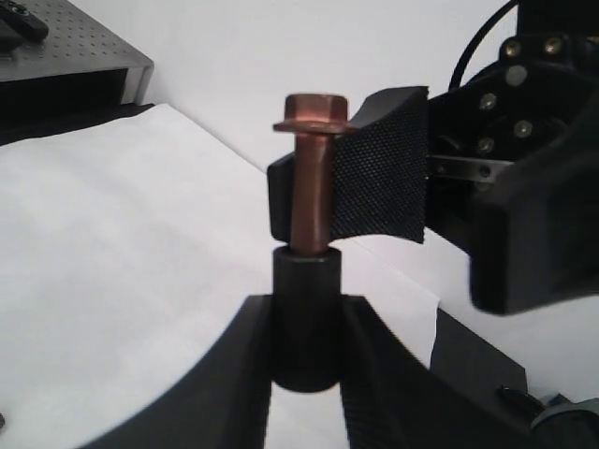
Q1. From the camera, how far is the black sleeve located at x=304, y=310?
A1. 11cm

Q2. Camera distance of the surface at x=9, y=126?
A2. 57cm

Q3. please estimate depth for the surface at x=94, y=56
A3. 69cm

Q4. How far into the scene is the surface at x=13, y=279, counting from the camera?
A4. 42cm

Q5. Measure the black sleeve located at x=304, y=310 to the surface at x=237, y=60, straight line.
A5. 67cm

